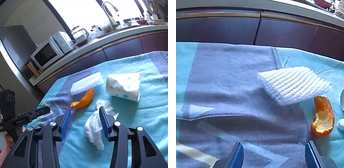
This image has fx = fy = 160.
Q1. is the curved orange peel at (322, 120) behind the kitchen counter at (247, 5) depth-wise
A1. No

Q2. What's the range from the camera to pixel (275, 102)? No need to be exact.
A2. I'd say 22 centimetres.

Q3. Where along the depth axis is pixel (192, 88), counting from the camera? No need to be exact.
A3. Close to 20 centimetres.

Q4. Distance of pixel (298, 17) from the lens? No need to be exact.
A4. 61 centimetres or so.

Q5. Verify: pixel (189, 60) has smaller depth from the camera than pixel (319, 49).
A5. Yes

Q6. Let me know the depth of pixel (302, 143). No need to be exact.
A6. It's roughly 18 centimetres from the lens.

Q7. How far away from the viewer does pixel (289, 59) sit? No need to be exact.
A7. The camera is 32 centimetres from pixel (289, 59).

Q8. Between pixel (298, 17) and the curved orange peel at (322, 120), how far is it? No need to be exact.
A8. 54 centimetres

